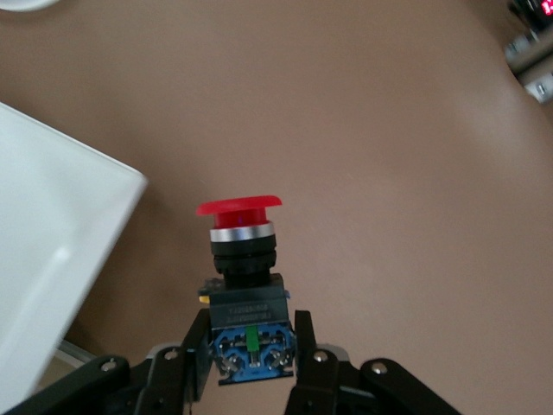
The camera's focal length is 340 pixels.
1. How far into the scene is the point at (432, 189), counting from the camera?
approximately 37.8 cm
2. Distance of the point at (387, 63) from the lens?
approximately 38.5 cm
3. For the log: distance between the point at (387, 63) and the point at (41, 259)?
approximately 38.8 cm
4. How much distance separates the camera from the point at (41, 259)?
approximately 23.2 cm
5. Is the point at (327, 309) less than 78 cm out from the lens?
yes
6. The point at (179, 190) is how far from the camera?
approximately 37.3 cm
